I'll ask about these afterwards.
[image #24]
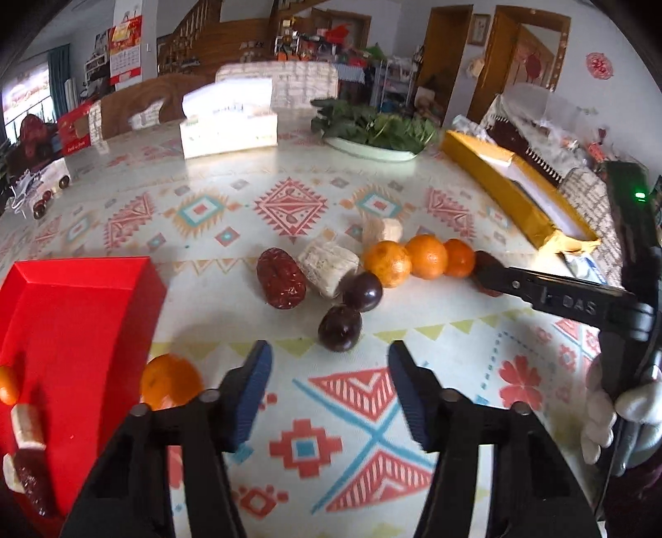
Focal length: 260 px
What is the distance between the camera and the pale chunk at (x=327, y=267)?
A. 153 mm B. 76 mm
A. 153 mm
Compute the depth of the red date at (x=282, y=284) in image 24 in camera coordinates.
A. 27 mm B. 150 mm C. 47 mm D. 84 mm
B. 150 mm
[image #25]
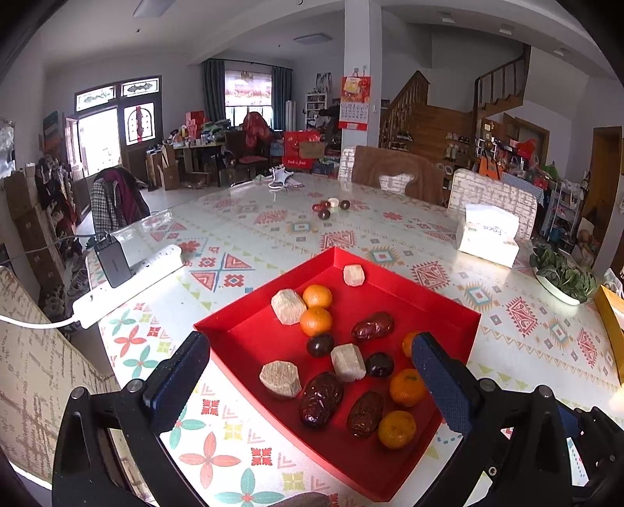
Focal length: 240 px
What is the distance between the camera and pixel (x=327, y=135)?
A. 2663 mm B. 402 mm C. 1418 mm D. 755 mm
A. 2663 mm
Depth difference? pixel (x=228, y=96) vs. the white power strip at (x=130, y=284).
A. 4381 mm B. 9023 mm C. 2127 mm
A. 4381 mm
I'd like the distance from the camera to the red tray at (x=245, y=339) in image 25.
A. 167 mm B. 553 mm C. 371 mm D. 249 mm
D. 249 mm
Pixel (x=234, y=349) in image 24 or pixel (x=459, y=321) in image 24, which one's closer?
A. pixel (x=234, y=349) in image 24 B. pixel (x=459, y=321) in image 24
A. pixel (x=234, y=349) in image 24
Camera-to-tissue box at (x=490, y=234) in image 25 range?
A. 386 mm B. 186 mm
A. 386 mm
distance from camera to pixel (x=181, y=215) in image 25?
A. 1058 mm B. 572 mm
B. 572 mm
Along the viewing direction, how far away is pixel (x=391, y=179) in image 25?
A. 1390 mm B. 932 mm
B. 932 mm
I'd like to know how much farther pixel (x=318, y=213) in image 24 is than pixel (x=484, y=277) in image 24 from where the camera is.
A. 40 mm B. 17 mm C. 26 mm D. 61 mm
D. 61 mm
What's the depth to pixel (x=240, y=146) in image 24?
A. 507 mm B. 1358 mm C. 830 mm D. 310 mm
D. 310 mm
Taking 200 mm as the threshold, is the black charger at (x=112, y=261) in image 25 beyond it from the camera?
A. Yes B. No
A. Yes
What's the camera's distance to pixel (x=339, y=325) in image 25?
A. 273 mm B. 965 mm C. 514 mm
A. 273 mm
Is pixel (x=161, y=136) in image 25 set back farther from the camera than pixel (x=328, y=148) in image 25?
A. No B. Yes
B. Yes
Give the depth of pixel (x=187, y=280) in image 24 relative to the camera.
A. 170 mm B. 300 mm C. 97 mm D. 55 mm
A. 170 mm
